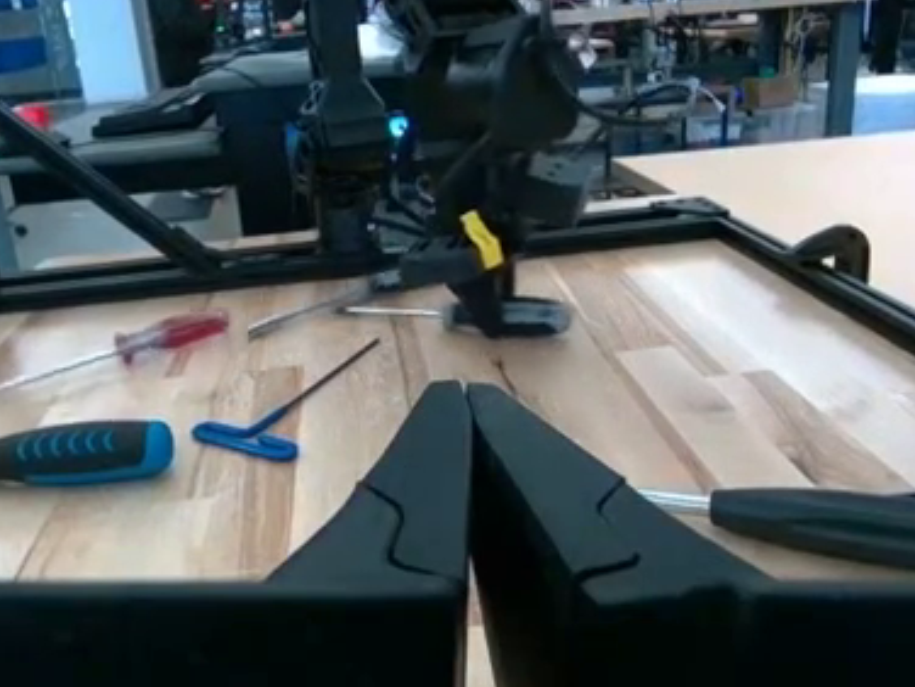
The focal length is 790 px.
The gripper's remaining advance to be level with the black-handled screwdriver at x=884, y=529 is 17.2 centimeters.
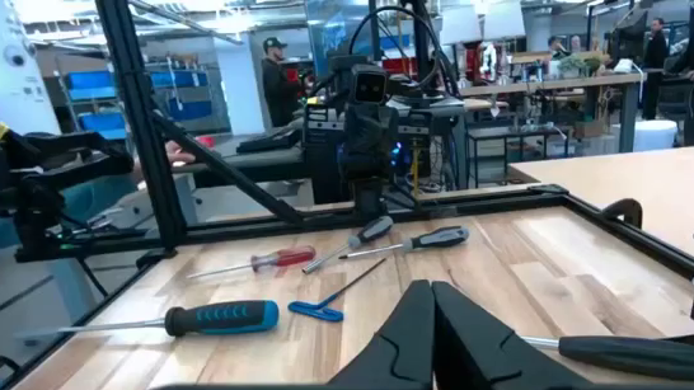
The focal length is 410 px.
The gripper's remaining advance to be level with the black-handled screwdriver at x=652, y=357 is 17.1 centimeters.
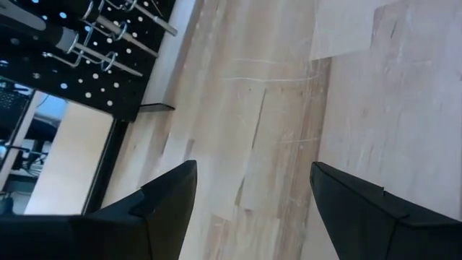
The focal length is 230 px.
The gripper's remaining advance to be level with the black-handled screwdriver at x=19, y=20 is 12.6 centimeters.
